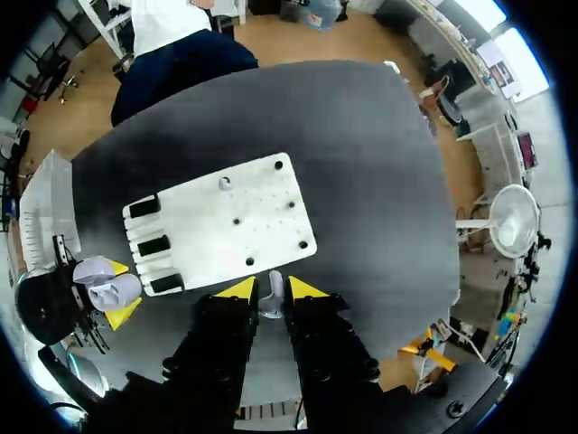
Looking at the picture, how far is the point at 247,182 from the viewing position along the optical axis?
0.275 meters

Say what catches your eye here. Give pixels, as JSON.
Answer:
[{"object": "small white earbud", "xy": [275, 292]}]

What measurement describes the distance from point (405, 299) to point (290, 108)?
0.432m

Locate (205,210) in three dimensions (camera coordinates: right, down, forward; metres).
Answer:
(-0.107, -0.001, 0.267)

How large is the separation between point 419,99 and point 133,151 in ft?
6.544

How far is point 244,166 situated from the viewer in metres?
0.275

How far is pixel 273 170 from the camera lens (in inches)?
10.98

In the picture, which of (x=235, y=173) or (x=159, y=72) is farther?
(x=159, y=72)

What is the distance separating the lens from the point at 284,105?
0.293 meters

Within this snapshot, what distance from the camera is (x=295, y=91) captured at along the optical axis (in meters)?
0.297

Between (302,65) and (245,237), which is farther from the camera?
(302,65)

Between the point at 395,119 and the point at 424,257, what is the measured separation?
297 millimetres

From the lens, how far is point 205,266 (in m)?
0.263

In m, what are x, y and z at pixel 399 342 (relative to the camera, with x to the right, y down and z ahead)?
(0.280, 0.304, 0.297)

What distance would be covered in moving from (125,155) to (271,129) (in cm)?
27.7

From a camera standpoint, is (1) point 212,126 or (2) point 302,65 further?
(2) point 302,65

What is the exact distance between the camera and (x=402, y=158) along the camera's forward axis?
0.312 meters

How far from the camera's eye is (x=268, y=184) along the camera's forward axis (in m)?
0.277
